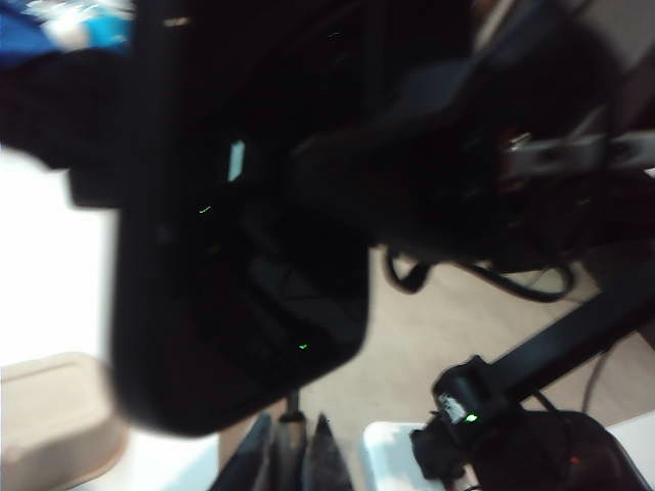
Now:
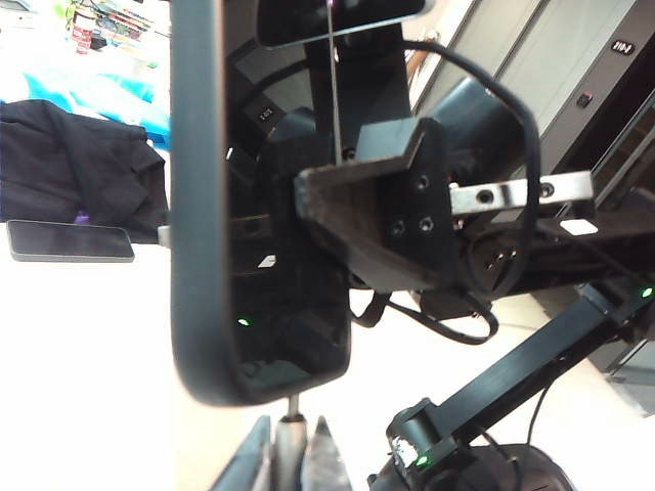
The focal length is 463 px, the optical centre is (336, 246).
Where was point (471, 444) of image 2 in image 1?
[523, 405]
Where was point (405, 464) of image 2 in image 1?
[452, 421]
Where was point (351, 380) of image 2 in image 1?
[397, 337]
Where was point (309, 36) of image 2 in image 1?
out of view
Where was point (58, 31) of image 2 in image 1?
out of view
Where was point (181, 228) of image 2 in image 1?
moved
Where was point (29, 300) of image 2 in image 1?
[87, 243]
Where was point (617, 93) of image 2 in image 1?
out of view
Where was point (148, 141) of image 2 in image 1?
hidden
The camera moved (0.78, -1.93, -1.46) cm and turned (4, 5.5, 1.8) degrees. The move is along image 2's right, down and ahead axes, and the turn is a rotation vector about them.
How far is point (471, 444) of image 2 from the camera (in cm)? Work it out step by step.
Match in image 1: (523, 405)
Lens distortion: small
Without the rotation = (523, 405) rotated by (-4, -5.5, -1.8) degrees = (482, 431)
Parallax in y = 431 - 444 = -13 px
Pixels from centre = 431 - 246 = 185 px
Depth = (focal length * move down - pixels from centre * move ahead) / parallax = (463 * (-1.93) - 185 * (-1.46)) / (-13) = (-893.59 - (-270.1)) / (-13) = -623.49 / (-13) = 48.0 cm
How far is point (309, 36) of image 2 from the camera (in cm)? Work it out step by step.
Match in image 1: out of view, so can't triangulate
Estimated depth ~ 18.9 cm
